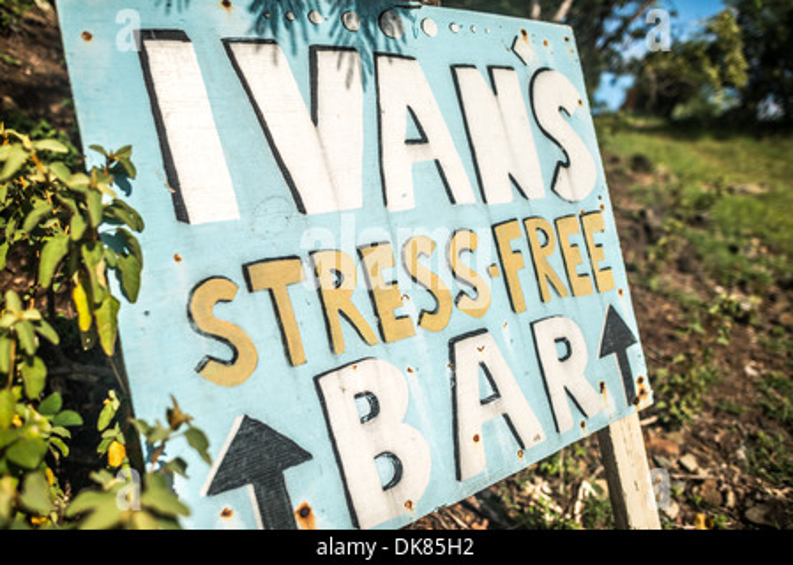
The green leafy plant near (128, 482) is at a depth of 28.7 inches.
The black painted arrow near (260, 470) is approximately 6.5 inches in width.
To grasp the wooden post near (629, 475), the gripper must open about 3.9 inches.
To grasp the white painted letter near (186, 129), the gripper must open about 3.4 inches.
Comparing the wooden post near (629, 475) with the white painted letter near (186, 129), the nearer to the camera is the white painted letter.
